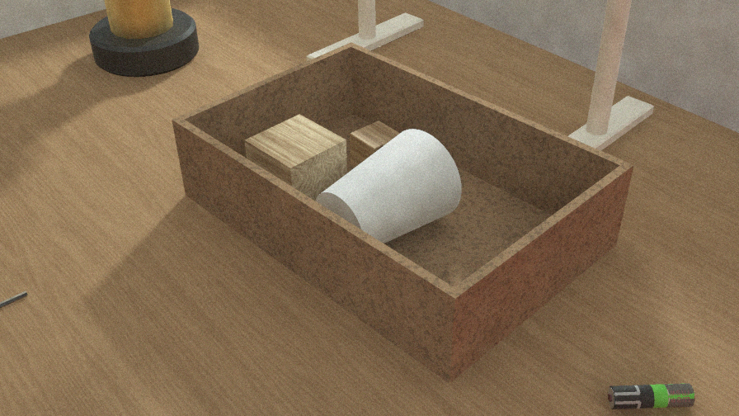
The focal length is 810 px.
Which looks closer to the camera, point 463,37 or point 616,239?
point 616,239

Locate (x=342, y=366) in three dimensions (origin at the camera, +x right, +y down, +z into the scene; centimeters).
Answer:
(-1.8, 10.5, 54.0)

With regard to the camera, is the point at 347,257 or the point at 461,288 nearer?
the point at 461,288

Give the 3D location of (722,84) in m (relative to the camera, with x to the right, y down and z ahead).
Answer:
(0.348, -0.122, 0.802)

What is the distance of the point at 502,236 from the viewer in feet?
2.113

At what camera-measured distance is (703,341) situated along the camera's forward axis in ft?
1.819

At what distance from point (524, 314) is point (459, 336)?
0.079 meters

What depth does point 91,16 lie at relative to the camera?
1011 mm

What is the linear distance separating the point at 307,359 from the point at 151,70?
1.487 feet

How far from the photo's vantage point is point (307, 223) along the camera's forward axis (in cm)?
57.0

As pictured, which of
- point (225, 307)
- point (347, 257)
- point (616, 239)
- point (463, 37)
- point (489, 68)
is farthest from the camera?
point (463, 37)

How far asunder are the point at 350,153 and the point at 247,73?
0.219 meters

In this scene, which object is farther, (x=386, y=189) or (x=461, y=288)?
(x=386, y=189)

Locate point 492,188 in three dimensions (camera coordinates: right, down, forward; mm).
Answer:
(106, -17, 697)

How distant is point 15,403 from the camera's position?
519 millimetres

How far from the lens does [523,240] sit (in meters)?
0.525

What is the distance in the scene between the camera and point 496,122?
2.185 ft

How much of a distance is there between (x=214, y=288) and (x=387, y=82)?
0.260m

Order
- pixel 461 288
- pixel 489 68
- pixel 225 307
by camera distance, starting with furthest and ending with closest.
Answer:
1. pixel 489 68
2. pixel 225 307
3. pixel 461 288

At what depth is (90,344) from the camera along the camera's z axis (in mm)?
559

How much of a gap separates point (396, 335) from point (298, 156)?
17.0cm

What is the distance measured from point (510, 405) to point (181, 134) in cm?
33.5

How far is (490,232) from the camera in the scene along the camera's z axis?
648 mm
